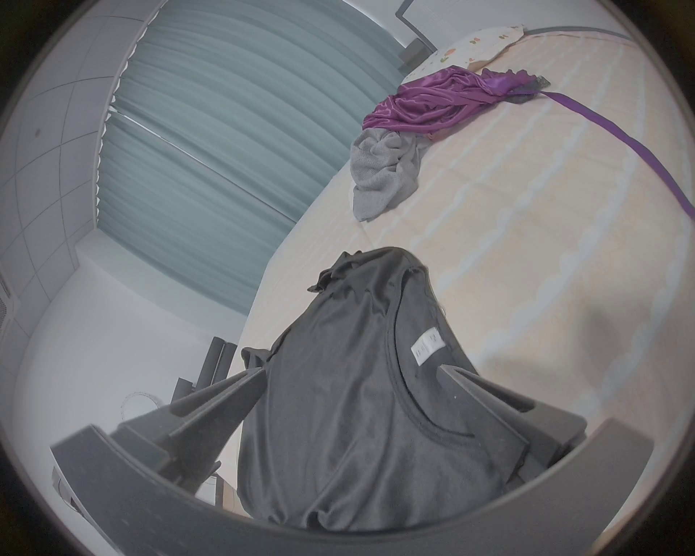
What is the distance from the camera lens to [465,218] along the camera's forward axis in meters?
0.186

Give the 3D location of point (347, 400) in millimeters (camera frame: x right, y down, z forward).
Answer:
(0, 131, 179)

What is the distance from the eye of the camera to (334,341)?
25.7 cm

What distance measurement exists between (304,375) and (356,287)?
0.547 ft

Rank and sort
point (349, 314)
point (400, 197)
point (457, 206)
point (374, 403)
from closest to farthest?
1. point (374, 403)
2. point (457, 206)
3. point (349, 314)
4. point (400, 197)

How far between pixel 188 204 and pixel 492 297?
219.6 cm

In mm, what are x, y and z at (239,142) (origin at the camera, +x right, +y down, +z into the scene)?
(-848, -1067, 1152)

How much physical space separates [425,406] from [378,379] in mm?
55

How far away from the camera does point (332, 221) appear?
581mm

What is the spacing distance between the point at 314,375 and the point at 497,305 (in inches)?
9.71

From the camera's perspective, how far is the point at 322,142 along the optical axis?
4.064 ft

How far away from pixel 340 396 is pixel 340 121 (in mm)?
1608

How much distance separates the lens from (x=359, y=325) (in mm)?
228

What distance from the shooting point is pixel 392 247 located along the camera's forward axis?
0.774 feet

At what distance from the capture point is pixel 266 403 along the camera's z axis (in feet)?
1.088

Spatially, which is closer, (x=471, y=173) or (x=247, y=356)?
(x=471, y=173)

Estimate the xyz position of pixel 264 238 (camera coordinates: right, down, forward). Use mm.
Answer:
(-808, -395, 1735)

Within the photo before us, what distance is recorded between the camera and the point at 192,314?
1.912 meters

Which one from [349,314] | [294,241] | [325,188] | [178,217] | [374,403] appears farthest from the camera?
[178,217]

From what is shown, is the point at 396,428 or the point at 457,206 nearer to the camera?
the point at 396,428

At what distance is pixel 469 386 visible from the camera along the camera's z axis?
2.49 inches

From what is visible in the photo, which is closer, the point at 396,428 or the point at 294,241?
the point at 396,428

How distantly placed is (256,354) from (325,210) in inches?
23.59
